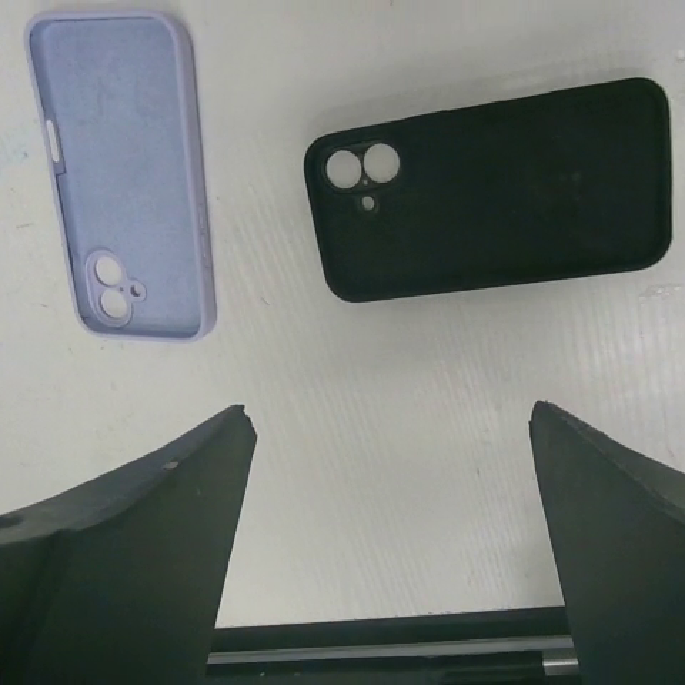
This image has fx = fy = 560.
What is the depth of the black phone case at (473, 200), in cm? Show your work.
Real size ≈ 15.5 cm
Edges: (314, 227), (671, 168)
Size in pixels = √((671 − 314)² + (227 − 168)²) = 362 px
Distance from the camera = focal length × real size / size in pixels = 560 × 15.5 / 362 = 24.0 cm
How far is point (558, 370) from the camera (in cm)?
26.5
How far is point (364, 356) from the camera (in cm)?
28.1
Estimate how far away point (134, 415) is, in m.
0.317
